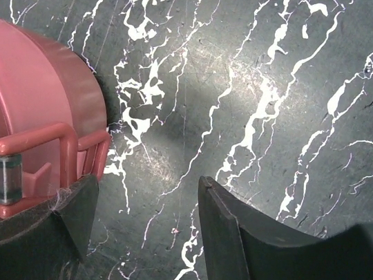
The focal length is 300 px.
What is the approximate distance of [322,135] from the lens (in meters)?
0.276

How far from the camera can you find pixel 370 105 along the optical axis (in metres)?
0.271

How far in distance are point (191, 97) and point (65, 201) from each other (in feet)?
0.617

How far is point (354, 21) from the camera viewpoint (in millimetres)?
260

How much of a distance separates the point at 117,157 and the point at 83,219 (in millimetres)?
169

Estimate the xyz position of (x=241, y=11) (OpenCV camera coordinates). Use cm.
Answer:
(4.6, -10.9, 26.0)

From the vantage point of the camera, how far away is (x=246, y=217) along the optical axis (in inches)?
3.56

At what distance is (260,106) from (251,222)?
7.87 inches

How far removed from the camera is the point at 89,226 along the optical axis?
0.127 m

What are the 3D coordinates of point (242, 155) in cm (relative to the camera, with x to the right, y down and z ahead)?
(5.1, 1.4, 28.0)

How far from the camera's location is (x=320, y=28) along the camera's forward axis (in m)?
0.261

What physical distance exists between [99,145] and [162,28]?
0.412 feet

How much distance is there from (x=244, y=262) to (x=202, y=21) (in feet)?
0.762

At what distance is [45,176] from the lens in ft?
0.406

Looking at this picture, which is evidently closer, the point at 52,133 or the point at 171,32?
the point at 52,133

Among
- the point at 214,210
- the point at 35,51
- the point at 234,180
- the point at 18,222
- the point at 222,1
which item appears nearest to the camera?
the point at 18,222

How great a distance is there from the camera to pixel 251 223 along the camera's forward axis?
0.279 feet

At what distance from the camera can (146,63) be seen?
268 mm

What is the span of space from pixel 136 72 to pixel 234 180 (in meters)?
0.134

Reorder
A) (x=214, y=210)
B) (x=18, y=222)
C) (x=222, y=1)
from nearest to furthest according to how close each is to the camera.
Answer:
(x=18, y=222) → (x=214, y=210) → (x=222, y=1)

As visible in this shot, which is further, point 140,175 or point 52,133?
point 140,175

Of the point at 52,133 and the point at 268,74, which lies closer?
the point at 52,133

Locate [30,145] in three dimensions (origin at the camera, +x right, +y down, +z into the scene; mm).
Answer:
(-59, 2, 108)
